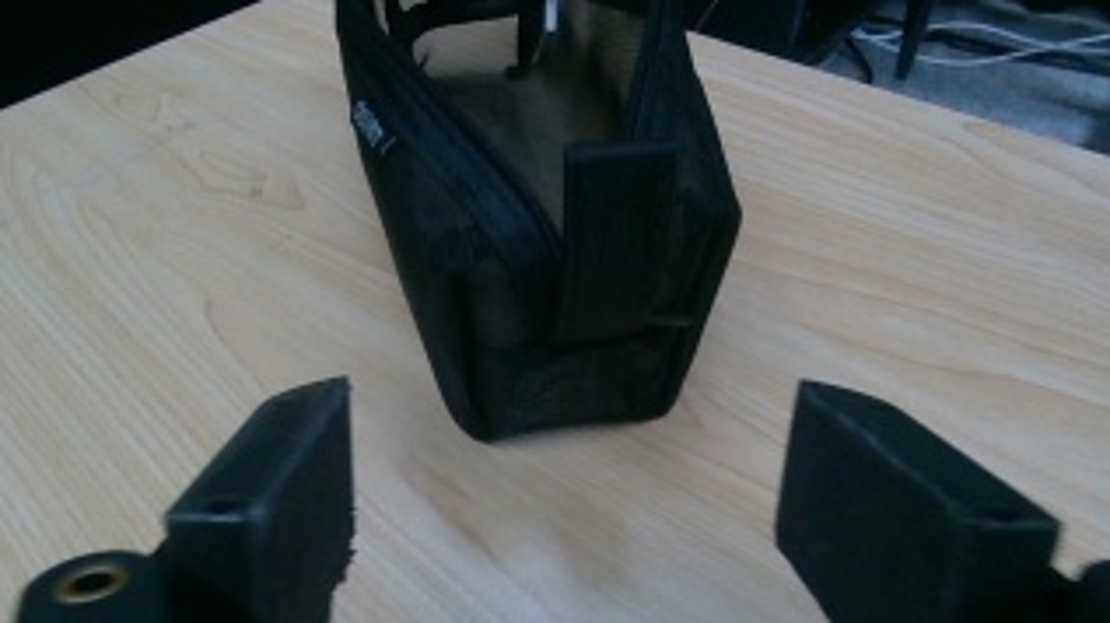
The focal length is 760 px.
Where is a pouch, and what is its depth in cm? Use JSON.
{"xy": [540, 211], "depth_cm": 15.1}
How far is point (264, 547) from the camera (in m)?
0.068
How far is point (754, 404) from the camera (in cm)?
19.6
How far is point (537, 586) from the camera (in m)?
0.166
